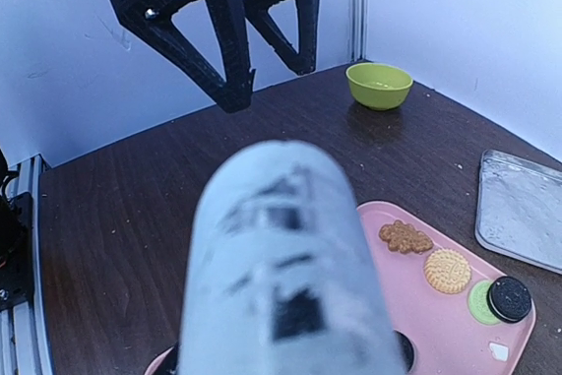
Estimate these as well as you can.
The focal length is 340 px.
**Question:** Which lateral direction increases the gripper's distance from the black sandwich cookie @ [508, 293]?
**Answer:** Left.

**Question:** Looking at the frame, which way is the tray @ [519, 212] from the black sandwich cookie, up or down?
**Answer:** Up.

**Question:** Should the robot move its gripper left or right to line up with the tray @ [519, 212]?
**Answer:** Right.

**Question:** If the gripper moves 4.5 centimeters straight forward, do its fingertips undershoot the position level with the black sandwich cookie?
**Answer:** Yes.

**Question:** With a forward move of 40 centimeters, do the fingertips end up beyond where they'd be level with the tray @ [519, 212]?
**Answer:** Yes.

